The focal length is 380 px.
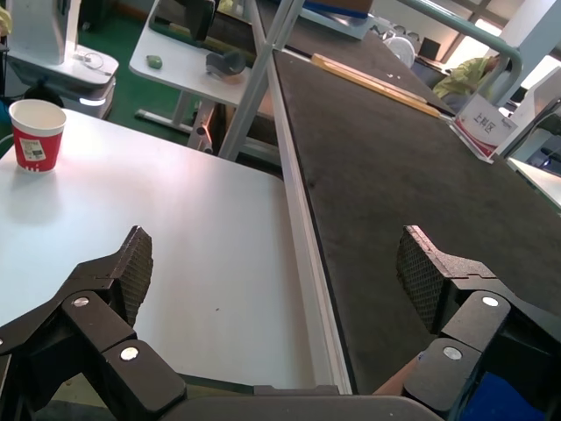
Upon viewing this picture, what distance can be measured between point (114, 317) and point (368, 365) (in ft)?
0.94

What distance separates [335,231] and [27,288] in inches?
16.04

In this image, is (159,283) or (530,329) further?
(159,283)

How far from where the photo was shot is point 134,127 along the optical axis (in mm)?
2293

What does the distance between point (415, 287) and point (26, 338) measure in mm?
120

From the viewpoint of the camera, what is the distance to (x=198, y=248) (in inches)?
26.34

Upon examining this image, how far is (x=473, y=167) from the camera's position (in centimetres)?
89.3

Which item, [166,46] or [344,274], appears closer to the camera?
[344,274]

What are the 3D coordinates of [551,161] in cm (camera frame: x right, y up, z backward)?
(263.7, 47.5, -394.7)

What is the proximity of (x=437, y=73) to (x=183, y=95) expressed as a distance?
3846mm

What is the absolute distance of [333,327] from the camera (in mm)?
355

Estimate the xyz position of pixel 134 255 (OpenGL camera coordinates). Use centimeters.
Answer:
(-4.9, -1.5, -12.5)

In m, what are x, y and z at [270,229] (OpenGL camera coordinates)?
(-0.022, -0.039, -0.789)

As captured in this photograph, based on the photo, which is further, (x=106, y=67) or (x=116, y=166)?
(x=106, y=67)

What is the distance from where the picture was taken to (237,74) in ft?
4.64

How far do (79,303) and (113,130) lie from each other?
82.9cm

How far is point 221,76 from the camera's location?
1.40 m

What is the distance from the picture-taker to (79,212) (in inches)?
24.27

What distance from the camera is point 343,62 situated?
1.21 metres

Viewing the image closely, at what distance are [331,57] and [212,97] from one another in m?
0.40

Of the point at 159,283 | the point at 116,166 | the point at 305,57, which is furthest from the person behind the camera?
the point at 305,57

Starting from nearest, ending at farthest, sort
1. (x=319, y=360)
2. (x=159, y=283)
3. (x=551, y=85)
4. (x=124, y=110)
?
1. (x=319, y=360)
2. (x=159, y=283)
3. (x=124, y=110)
4. (x=551, y=85)

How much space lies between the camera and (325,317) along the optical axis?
0.37m
